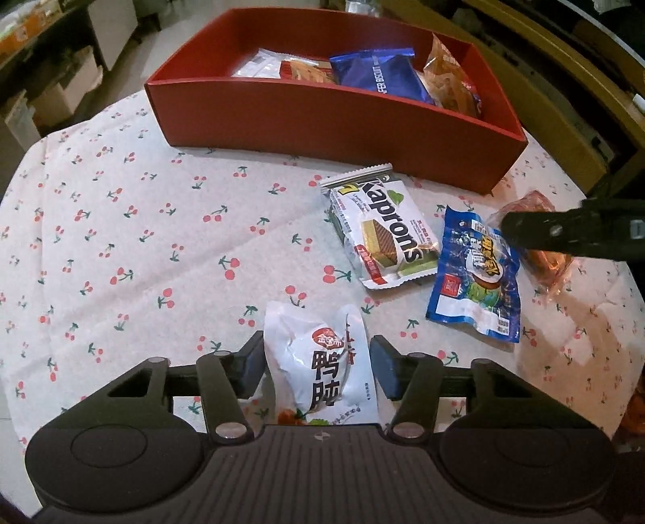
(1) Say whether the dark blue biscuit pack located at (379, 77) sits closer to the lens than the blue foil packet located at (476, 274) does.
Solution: No.
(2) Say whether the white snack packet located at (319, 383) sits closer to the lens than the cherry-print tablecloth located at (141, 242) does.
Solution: Yes.
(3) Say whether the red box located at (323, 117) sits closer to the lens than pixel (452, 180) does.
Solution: Yes.
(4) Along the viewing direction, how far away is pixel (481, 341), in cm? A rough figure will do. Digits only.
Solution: 18
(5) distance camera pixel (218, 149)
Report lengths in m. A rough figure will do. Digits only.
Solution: 0.22
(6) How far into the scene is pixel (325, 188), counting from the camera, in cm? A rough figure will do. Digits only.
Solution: 20
